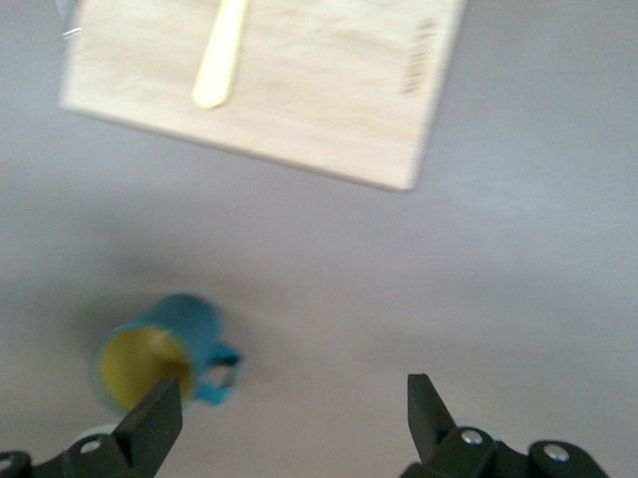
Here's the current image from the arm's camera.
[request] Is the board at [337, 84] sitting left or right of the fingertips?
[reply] right
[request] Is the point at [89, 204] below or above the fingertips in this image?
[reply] above
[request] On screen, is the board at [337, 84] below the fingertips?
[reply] no
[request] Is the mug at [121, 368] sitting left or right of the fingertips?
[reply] left
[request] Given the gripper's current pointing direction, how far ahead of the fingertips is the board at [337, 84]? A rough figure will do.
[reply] 21 centimeters
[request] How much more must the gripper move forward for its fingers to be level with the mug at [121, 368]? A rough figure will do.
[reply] 17 centimeters
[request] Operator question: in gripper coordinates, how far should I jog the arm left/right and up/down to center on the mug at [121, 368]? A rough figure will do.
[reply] 16 centimeters to the left / 7 centimeters down
